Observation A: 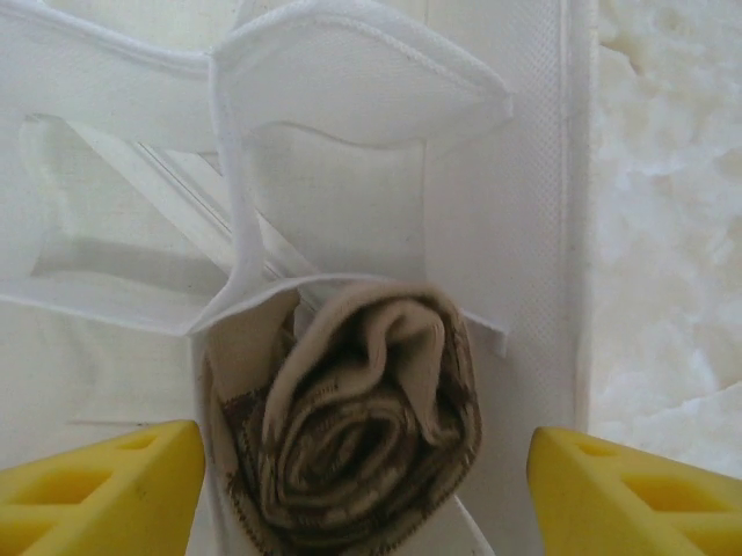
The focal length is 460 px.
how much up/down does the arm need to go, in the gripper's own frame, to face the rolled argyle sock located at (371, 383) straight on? up: 0.008 meters
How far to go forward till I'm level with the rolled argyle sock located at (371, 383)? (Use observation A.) 0.011 meters
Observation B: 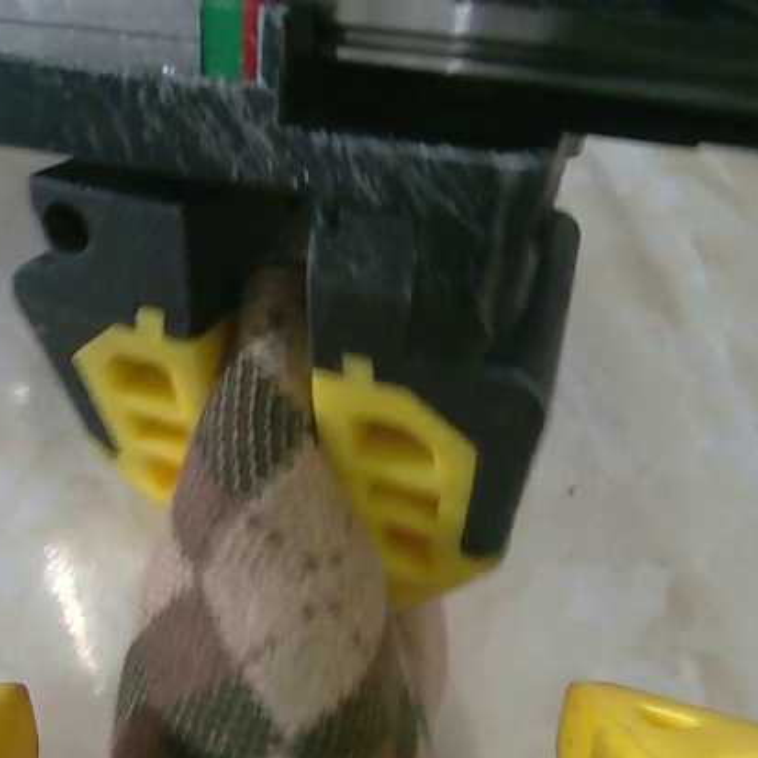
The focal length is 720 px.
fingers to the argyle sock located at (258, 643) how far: 0.014 meters
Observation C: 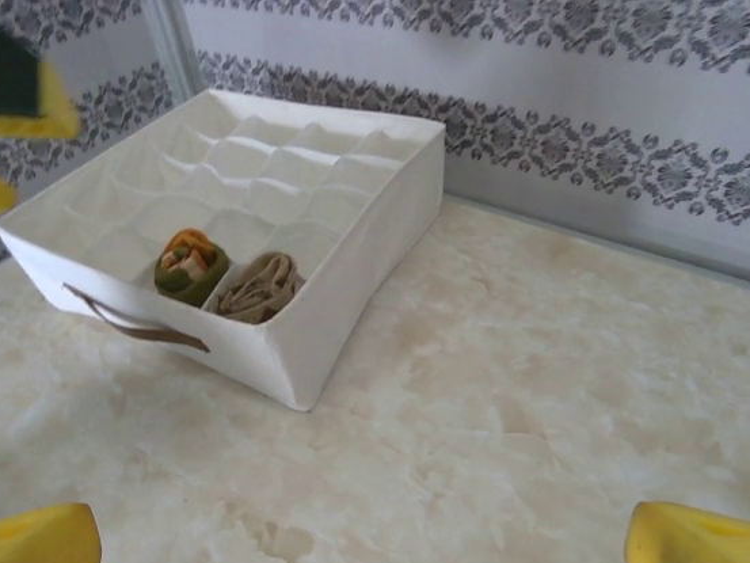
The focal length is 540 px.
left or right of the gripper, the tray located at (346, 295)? left
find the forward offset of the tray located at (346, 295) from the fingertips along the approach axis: 0.346 meters
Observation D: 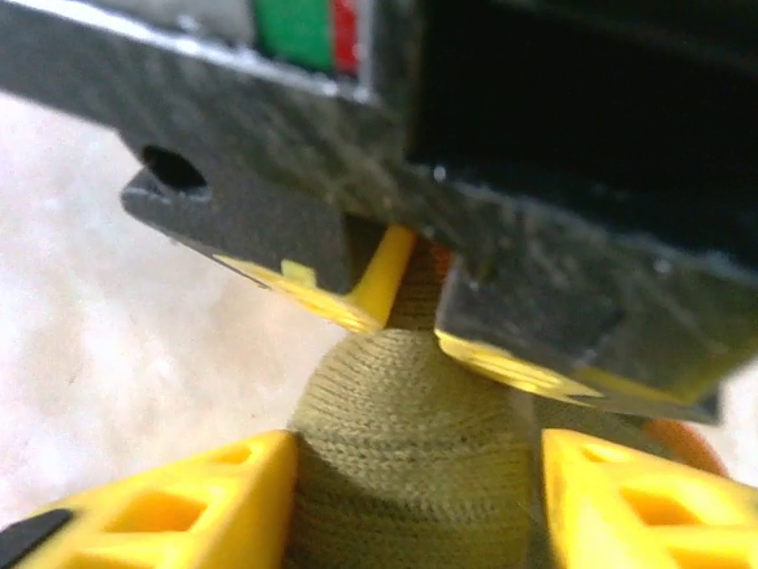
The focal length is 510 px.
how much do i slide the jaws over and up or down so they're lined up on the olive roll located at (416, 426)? left: 0.001 meters, then up: 0.008 meters
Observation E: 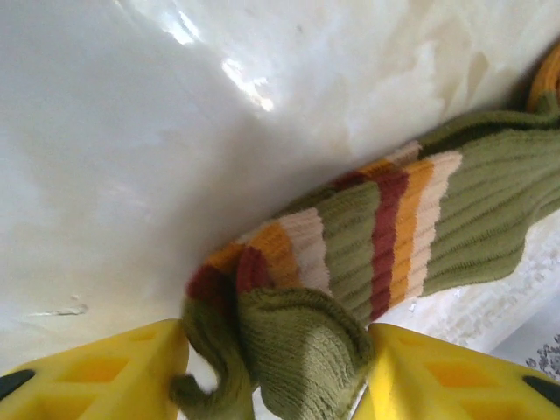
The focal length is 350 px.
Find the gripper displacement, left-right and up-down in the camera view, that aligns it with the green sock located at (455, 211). right: 0.066 meters, then up: 0.017 meters
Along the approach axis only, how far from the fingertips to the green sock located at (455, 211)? 0.045 meters
